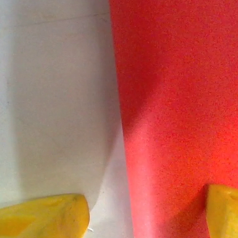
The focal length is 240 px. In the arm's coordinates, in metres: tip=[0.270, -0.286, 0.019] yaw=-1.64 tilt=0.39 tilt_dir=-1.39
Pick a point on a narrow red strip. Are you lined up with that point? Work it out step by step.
Narrow red strip: pixel (210, 83)
Going straight down, the gripper lands at: (140, 197)
Error right in the picture ≈ 0.025 m
Error up in the picture ≈ 0.043 m
Picture right, in the arm's axes = (cos(yaw), sin(yaw)) = (cos(-1.64), sin(-1.64)) = (-0.069, -0.998)
Picture up, in the arm's axes = (-sin(yaw), cos(yaw)) = (0.998, -0.069)
Move = error right × picture right + error up × picture up = 0.025 × (-0.069, -0.998) + 0.043 × (0.998, -0.069) = (0.041, -0.028) m
New position = tip + move = (0.270, -0.286) + (0.041, -0.028) = (0.311, -0.314) m
Length of the move = √(0.041² + (-0.028)²) = 0.050 m
Lined up (within 0.02 m)? 0.050 ≥ 0.02, so no
